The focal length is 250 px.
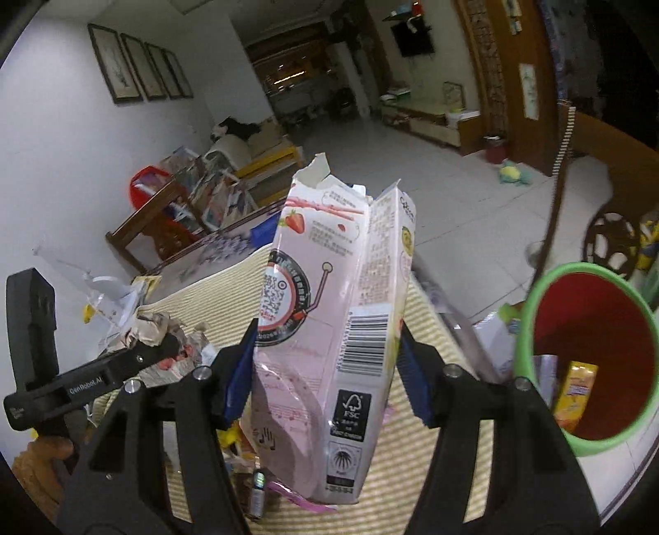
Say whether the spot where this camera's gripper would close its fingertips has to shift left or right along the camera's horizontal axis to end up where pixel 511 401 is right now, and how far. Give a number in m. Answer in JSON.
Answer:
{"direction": "right", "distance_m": 0.058}

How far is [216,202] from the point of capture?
142.7 centimetres

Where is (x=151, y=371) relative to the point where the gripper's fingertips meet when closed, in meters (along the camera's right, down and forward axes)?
(-0.143, 0.055, 0.023)

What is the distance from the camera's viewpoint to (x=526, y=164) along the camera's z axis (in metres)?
1.618

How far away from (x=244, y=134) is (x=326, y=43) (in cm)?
305.0

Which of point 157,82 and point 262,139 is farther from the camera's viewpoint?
point 262,139

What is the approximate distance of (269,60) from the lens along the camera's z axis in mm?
3881

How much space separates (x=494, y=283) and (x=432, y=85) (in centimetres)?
261.1

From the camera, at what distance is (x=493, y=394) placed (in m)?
0.062

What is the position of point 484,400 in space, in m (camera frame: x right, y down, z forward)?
(0.050, 0.046, 0.060)

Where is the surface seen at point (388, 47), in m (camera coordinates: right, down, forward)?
(0.866, -3.006, 2.604)

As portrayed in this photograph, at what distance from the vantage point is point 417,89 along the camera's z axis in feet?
8.797

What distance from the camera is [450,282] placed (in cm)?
118.3

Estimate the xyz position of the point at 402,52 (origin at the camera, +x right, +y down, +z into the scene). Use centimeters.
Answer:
(96.7, -265.8, 237.0)

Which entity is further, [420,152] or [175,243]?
[420,152]

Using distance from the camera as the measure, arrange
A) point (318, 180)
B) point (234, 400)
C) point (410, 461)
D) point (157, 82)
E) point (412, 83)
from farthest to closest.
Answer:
1. point (412, 83)
2. point (157, 82)
3. point (410, 461)
4. point (318, 180)
5. point (234, 400)

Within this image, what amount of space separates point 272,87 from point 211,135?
280.0 centimetres

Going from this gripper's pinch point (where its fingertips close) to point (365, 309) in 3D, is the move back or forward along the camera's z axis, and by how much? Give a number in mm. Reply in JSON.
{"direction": "back", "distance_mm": 25}

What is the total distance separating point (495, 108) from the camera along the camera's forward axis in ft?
5.310

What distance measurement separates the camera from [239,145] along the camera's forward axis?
266.0 cm

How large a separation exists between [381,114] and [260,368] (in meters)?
4.111

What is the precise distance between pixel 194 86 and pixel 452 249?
138.28 inches

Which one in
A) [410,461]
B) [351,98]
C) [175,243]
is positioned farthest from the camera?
[351,98]

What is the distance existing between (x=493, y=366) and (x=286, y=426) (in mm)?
269

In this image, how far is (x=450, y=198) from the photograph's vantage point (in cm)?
167.8

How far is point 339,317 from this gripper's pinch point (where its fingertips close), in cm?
2.5

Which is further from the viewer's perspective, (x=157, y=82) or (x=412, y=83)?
(x=412, y=83)
